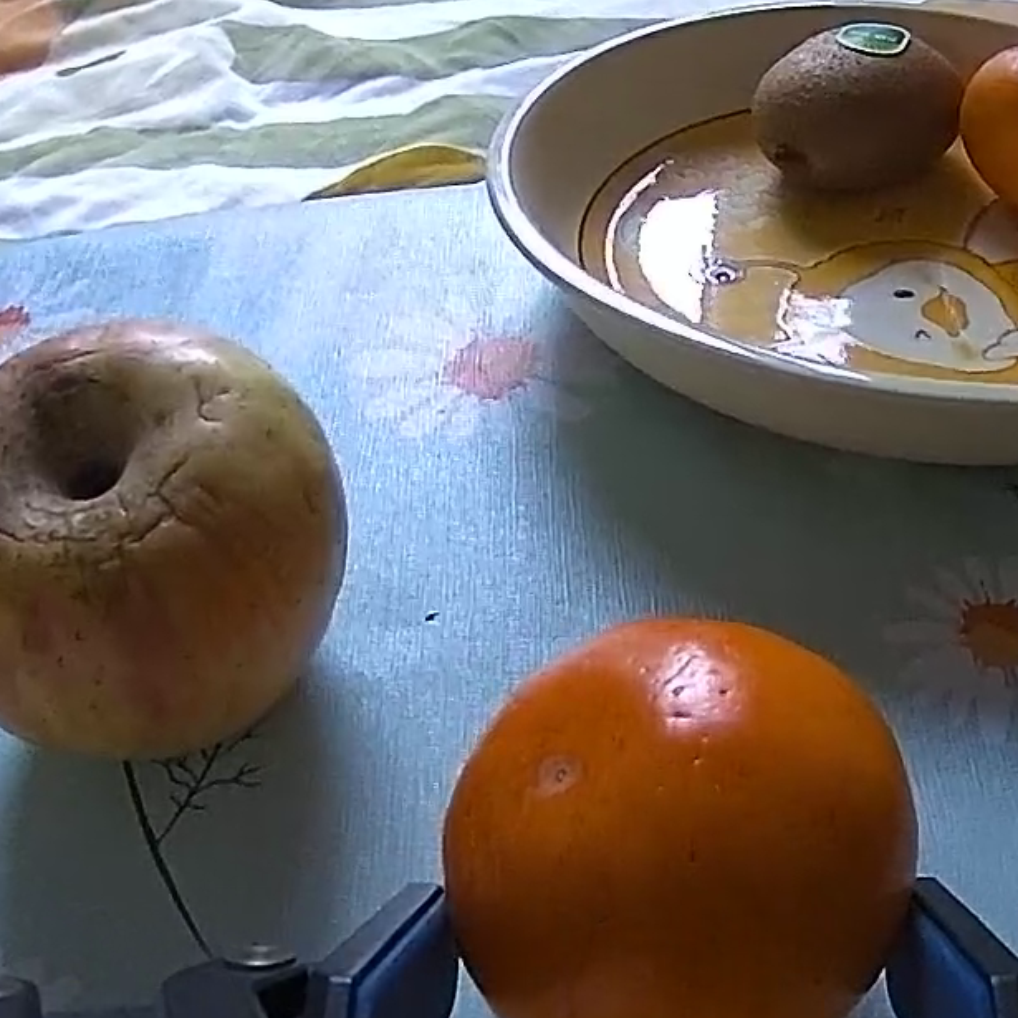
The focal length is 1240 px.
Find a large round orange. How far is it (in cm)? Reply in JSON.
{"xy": [677, 831], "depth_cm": 12.6}
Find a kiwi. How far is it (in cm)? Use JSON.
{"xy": [861, 100], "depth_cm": 28.5}
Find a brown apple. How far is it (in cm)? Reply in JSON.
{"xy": [126, 510], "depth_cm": 16.1}
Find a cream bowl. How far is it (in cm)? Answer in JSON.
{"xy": [669, 76], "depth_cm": 32.0}
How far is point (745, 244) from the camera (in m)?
0.289
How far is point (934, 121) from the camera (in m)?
0.290
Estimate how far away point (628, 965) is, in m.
0.125
